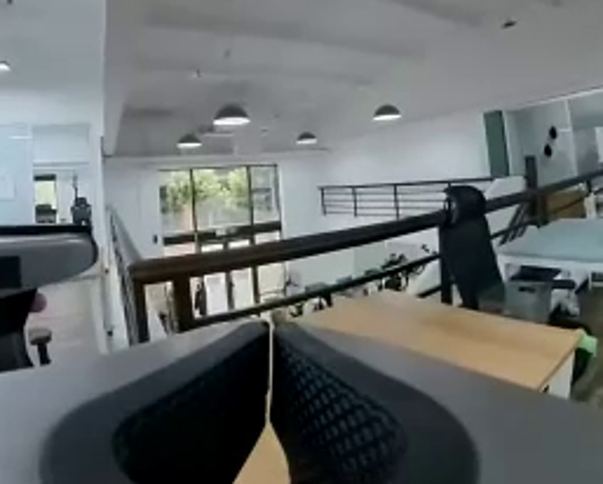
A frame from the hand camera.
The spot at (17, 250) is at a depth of nineteen centimetres.
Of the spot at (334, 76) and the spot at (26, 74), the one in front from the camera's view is the spot at (26, 74).
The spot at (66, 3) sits three hundred thirty-five centimetres from the camera.
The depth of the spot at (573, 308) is two hundred sixty-six centimetres.
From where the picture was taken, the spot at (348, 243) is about one hundred fifty-seven centimetres away.
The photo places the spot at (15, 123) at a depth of four hundred twenty-four centimetres.
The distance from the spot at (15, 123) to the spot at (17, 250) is six hundred eight centimetres.
